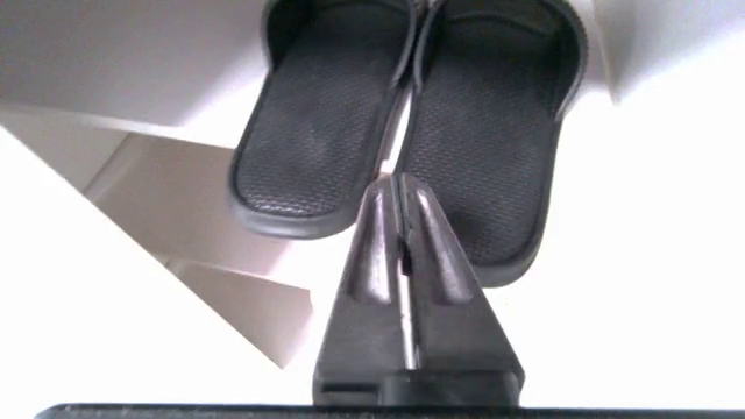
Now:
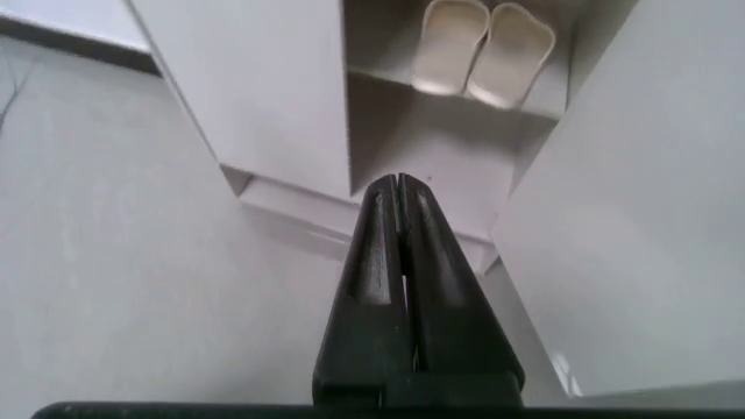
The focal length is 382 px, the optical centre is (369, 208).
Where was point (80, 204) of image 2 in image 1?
out of view
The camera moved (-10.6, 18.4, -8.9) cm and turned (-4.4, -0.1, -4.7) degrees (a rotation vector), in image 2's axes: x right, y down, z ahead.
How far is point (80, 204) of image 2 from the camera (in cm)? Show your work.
Same point in image 1: out of view, so can't triangulate
Estimated depth ≈ 84.0 cm
